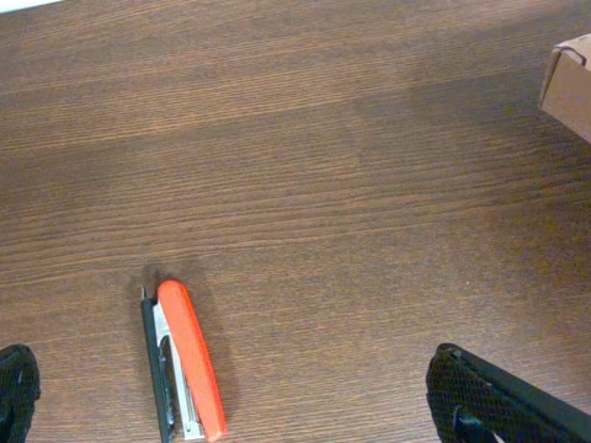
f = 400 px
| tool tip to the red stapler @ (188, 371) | 17 cm |
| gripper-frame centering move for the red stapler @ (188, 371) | 3 cm left, 13 cm down |
